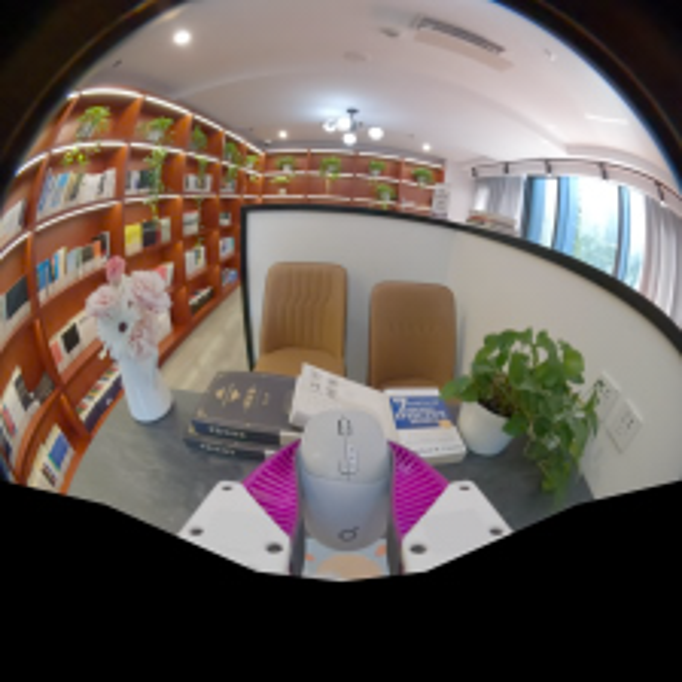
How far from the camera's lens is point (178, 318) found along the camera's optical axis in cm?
219.7

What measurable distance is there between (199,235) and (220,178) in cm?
74.7

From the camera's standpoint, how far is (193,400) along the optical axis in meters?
0.565

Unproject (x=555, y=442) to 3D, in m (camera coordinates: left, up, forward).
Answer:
(-0.446, -0.215, 0.380)

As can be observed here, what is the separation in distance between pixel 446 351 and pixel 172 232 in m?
2.322

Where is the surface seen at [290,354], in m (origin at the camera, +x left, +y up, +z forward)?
(0.251, -0.072, 1.299)

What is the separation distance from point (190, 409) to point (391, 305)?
81.5 cm

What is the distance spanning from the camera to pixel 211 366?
2.067m

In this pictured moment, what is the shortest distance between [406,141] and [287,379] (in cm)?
381.4

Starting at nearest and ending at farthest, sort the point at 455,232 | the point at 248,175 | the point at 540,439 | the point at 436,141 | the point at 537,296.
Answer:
the point at 540,439 < the point at 537,296 < the point at 455,232 < the point at 436,141 < the point at 248,175

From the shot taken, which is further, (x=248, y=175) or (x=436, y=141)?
(x=248, y=175)

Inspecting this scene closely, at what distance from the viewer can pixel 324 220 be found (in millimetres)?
1246

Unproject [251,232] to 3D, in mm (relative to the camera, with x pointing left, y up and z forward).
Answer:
(473, 560, 1257)

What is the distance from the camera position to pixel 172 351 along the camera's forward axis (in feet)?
6.657

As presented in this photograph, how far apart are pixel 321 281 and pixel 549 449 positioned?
1144mm

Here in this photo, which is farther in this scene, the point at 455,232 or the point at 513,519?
the point at 455,232

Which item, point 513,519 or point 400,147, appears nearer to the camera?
point 513,519

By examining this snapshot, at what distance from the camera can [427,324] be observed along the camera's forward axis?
3.635ft

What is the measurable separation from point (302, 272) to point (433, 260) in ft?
2.304

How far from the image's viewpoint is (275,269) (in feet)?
4.044

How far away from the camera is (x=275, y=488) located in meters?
0.098

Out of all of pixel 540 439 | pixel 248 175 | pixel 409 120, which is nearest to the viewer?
pixel 540 439

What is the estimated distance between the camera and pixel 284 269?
1.237 m
